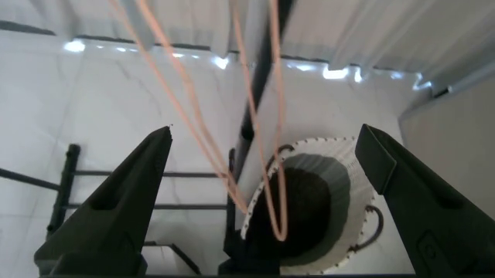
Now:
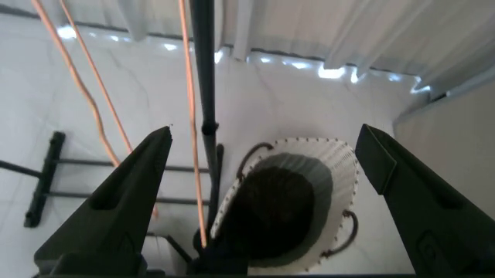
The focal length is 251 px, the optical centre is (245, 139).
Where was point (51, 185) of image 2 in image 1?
[69, 197]
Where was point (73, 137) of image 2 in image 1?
[88, 149]
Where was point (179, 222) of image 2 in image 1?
[198, 227]
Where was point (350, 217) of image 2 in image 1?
[374, 211]
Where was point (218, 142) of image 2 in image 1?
[233, 146]
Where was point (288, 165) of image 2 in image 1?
[303, 165]
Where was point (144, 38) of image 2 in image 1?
[151, 48]
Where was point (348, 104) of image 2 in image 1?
[354, 103]
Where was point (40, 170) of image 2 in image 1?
[58, 183]
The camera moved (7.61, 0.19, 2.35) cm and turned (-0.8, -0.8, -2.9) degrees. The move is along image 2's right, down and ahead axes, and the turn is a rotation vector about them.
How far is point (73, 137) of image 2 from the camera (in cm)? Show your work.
Match in image 1: (88, 149)
Lens distortion: small
Without the rotation = (88, 149) rotated by (0.8, 0.8, 2.9) degrees = (93, 138)
Disparity in x = 93 - 73 = 20 px
Pixels from centre = 93 - 245 = -152 px
Depth = (focal length · move right - pixels from centre · move ahead) / disparity = (251 · 7.61 - (-152) · 2.35) / 20 = (1910.11 - (-357.2)) / 20 = 2267.31 / 20 = 113.4 cm
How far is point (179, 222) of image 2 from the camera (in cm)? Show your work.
Match in image 1: (198, 227)
Lens distortion: small
Without the rotation = (198, 227) rotated by (0.8, 0.8, 2.9) degrees = (198, 220)
Disparity in x = 198 - 179 = 19 px
Pixels from centre = 198 - 245 = -47 px
Depth = (focal length · move right - pixels from centre · move ahead) / disparity = (251 · 7.61 - (-47) · 2.35) / 19 = (1910.11 - (-110.45)) / 19 = 2020.56 / 19 = 106.3 cm
